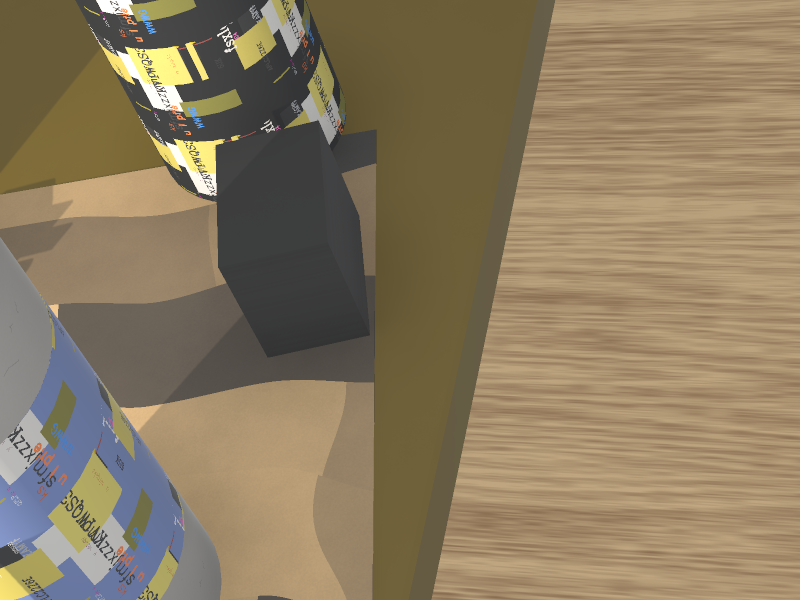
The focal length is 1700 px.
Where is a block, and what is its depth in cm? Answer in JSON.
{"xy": [290, 240], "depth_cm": 63.6}
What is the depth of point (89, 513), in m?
0.535
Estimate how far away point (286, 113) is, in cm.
70.1
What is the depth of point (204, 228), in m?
0.735
